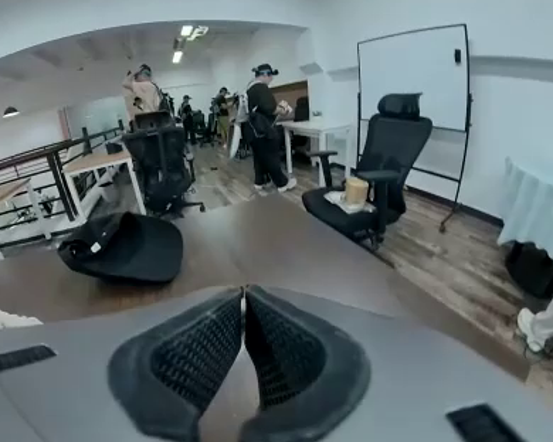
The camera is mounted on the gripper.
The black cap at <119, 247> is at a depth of 0.43 metres.
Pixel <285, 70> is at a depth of 3.16 metres.
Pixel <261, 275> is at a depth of 0.44 metres.
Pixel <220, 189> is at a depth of 2.75 metres.
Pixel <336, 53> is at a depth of 2.21 metres.
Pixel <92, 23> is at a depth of 1.01 metres.
